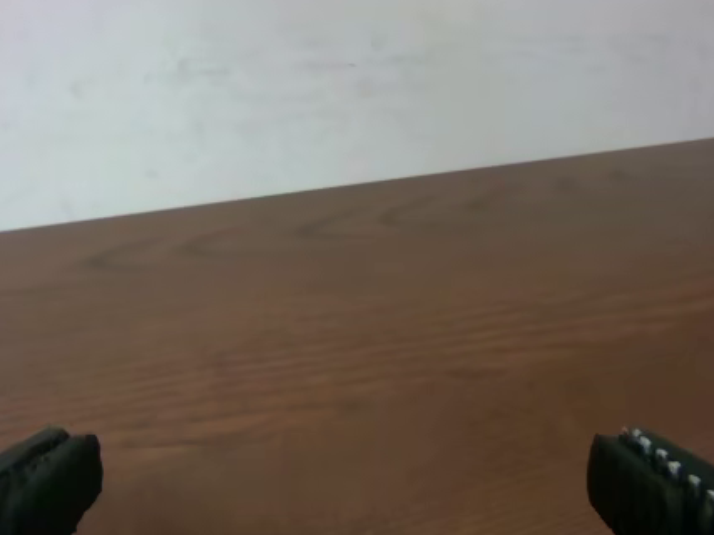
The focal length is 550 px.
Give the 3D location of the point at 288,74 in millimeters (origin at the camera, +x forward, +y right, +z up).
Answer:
(574, -73, 204)

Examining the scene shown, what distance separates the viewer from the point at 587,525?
0.276m

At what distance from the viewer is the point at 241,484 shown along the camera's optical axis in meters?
0.294

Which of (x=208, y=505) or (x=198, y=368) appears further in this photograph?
(x=198, y=368)

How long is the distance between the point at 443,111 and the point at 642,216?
0.836 feet

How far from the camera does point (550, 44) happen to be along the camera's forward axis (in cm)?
66.7

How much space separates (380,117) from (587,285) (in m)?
0.303

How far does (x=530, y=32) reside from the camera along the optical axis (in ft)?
2.134

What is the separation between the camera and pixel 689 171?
715 millimetres

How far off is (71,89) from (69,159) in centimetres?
7.0

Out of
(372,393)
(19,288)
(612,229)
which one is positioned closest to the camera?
(372,393)

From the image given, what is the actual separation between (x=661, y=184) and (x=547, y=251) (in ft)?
0.855

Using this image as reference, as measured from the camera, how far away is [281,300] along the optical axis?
0.447m

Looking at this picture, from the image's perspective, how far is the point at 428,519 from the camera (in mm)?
278

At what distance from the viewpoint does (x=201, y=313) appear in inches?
16.89

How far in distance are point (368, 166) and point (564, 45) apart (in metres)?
0.288

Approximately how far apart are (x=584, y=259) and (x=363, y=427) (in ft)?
0.966

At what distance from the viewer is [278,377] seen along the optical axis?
0.368m

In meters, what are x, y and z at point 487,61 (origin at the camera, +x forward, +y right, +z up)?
(0.648, 0.155, 0.246)

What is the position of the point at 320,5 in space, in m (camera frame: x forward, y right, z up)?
(0.553, -0.038, 0.267)

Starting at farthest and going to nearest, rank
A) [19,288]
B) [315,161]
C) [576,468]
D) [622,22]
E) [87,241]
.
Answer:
[622,22], [315,161], [87,241], [19,288], [576,468]

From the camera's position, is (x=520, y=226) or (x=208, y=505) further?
(x=520, y=226)

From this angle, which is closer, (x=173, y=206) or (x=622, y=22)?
(x=173, y=206)
